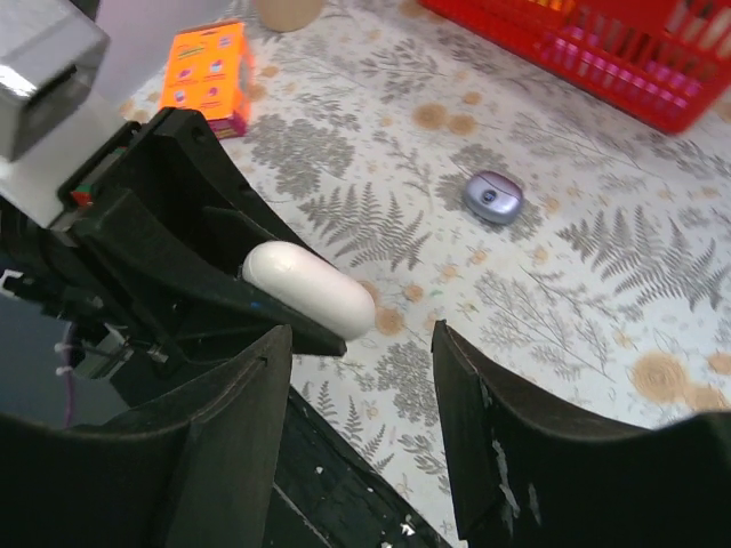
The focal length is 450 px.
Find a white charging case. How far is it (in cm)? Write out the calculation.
Position in the image: (282, 268)
Edge pixels: (251, 251), (374, 323)
Span in pixels = √((374 - 251)² + (323 - 251)²) = 143 px
Actual span ≈ 6.6 cm
Distance from the camera = focal length × actual span / span in pixels = 450 × 6.6 / 143 = 20.8 cm
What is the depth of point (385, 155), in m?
0.53
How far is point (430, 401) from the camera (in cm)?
43.1
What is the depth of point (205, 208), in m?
0.21
